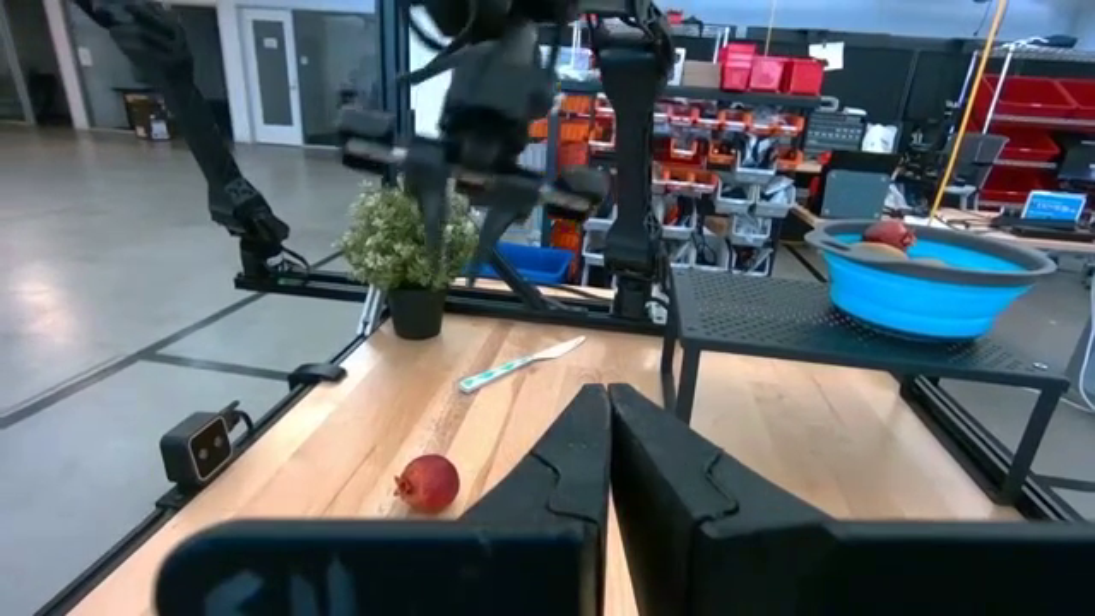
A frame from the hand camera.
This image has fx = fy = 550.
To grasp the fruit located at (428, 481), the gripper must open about 2 inches.
